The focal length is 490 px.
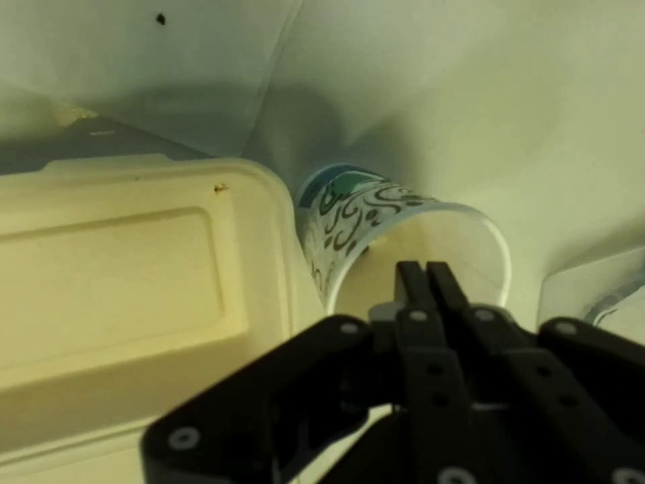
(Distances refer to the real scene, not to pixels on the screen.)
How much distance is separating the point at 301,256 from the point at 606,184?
0.779 feet

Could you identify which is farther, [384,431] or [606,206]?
[606,206]

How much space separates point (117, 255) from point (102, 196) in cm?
3.5

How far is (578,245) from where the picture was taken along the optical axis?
1.255 ft

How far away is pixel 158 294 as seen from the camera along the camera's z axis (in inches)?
11.44

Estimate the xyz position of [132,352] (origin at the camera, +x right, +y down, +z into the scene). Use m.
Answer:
(-0.116, 0.068, 0.303)

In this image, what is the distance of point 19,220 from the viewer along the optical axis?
25.0cm

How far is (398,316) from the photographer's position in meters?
0.127

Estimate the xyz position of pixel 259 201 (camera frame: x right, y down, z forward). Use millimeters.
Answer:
(-32, -21, 251)

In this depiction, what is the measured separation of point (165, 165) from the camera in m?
0.215

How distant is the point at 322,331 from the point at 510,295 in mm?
304

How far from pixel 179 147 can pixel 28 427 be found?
176mm

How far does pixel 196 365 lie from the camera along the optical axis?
30.5 centimetres

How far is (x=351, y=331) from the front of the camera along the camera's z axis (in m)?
0.117

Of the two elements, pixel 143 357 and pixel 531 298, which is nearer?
pixel 143 357

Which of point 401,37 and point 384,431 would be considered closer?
point 384,431

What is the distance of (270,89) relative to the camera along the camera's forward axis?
0.262 m
